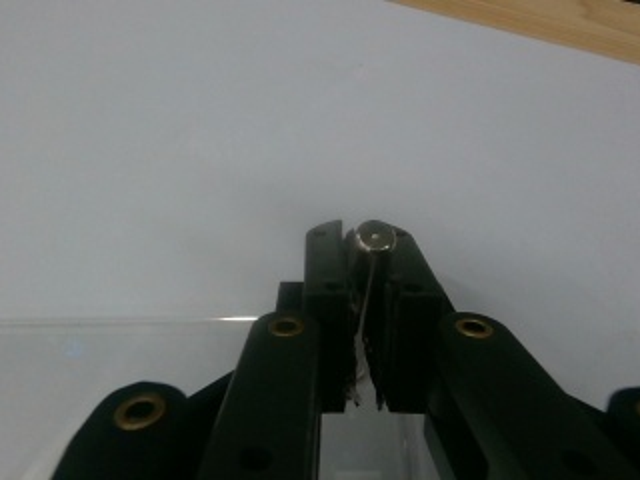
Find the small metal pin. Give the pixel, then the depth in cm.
(375, 237), 9.3 cm

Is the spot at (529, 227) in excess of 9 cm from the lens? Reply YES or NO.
YES

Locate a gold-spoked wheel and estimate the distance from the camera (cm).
I can't tell, because I don't see any gold-spoked wheel.

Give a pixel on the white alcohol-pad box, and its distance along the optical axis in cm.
I can't answer that: there isn't a white alcohol-pad box in the photo.

